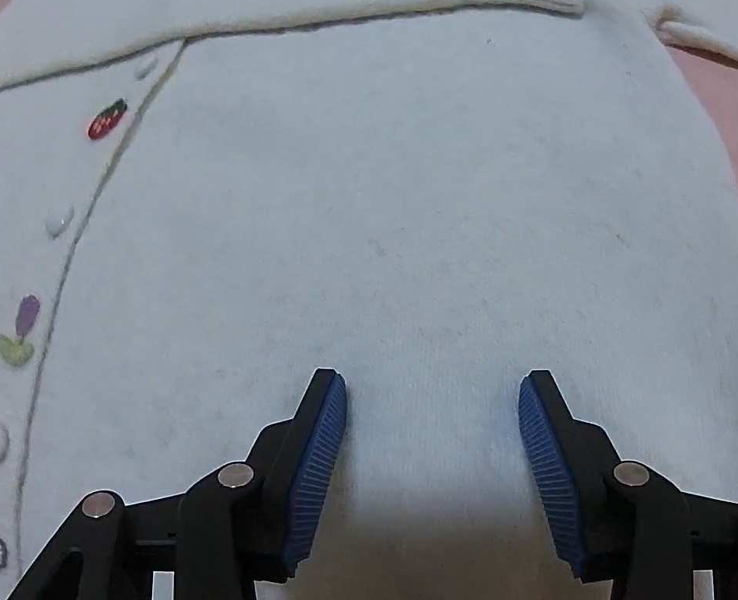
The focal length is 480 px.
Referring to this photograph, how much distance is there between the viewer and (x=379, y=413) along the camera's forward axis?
0.396 feet

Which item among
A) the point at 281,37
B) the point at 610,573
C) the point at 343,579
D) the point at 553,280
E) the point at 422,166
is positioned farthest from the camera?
the point at 281,37

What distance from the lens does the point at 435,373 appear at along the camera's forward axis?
0.123 meters

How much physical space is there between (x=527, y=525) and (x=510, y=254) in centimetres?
7.5

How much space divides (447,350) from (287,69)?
13.5 cm

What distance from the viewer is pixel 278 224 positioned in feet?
0.487

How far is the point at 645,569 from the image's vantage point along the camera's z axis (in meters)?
0.052

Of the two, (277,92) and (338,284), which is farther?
(277,92)

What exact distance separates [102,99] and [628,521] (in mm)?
255

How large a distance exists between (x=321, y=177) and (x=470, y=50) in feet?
0.280

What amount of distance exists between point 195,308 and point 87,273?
50mm

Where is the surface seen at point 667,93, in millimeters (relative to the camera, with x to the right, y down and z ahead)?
(108, -75, 138)

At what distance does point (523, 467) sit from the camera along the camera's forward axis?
109 mm

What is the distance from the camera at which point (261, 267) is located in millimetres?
143

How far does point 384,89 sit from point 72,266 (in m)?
0.134

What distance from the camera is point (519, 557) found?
3.97 inches

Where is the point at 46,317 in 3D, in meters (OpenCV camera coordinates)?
(-0.115, 0.009, 0.143)

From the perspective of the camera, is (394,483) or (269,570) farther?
(394,483)

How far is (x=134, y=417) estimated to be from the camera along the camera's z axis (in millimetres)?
127

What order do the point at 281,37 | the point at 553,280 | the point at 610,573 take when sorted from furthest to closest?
the point at 281,37 → the point at 553,280 → the point at 610,573

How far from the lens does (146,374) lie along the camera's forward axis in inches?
5.20

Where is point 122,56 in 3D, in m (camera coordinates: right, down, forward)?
(-0.140, -0.128, 0.213)

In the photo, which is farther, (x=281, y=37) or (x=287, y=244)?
(x=281, y=37)
